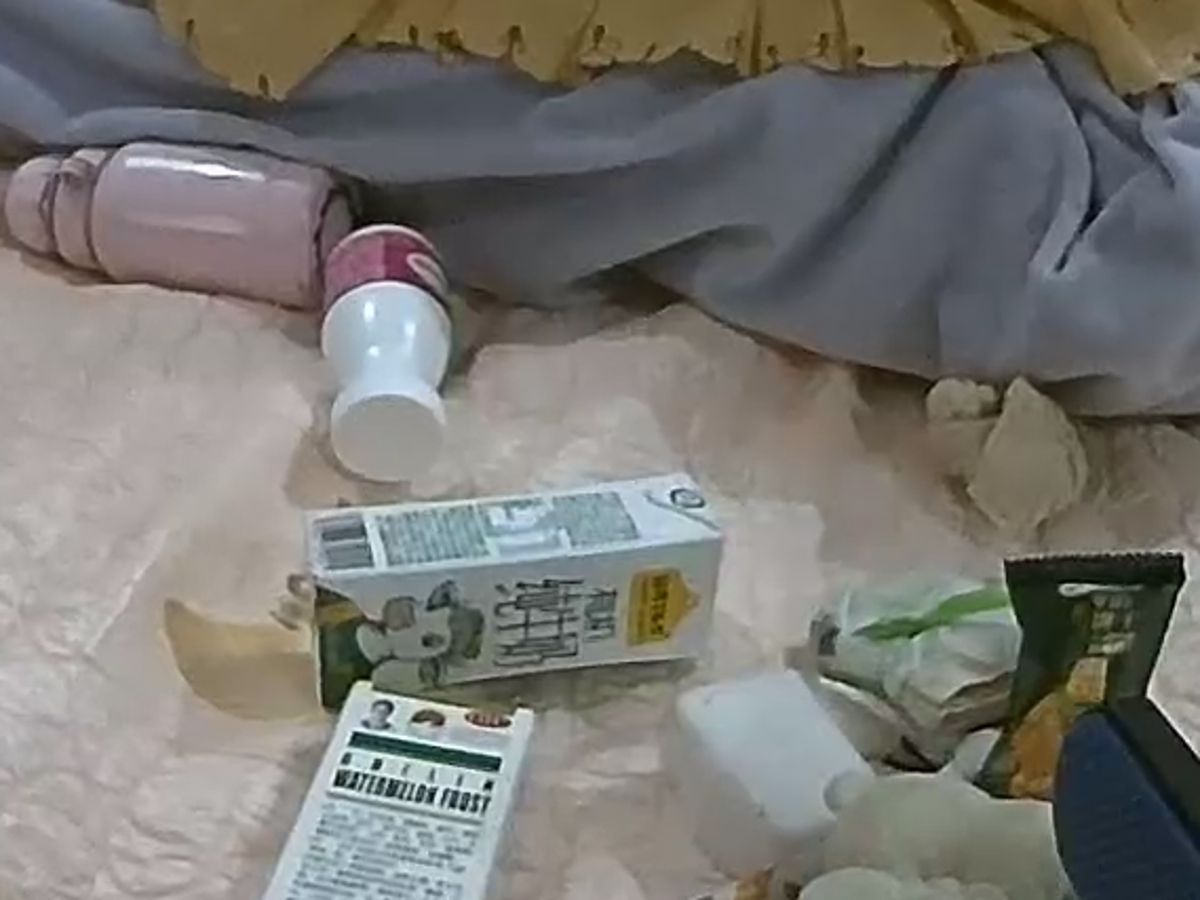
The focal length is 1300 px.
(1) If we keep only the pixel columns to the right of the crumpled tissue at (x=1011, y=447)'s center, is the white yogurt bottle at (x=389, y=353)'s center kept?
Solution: No
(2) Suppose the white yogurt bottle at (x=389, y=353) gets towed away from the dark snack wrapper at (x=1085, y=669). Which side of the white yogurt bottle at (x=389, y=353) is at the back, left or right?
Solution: Right
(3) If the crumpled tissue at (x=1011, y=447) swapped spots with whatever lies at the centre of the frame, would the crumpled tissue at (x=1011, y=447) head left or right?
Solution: Left
